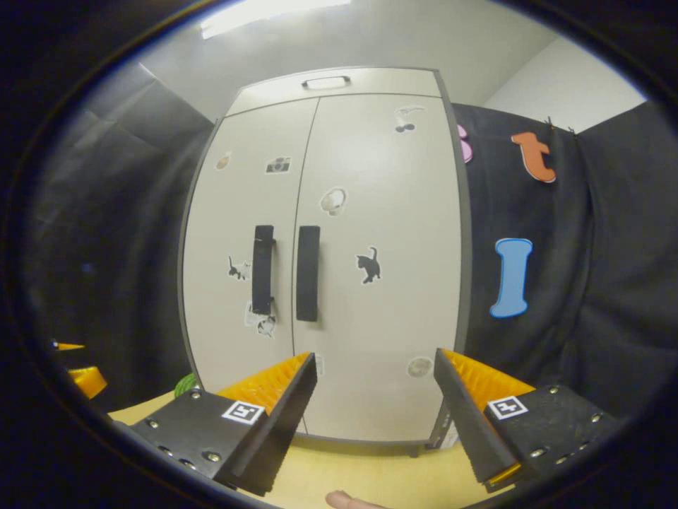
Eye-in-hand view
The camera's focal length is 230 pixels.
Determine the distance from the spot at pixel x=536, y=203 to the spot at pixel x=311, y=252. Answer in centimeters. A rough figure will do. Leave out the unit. 92
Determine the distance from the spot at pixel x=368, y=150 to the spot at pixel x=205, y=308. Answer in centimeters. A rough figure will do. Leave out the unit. 45
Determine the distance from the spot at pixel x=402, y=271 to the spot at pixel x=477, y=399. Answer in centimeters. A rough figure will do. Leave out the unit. 25
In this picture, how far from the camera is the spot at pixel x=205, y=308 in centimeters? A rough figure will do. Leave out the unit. 39
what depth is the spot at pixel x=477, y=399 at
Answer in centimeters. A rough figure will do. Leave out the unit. 7
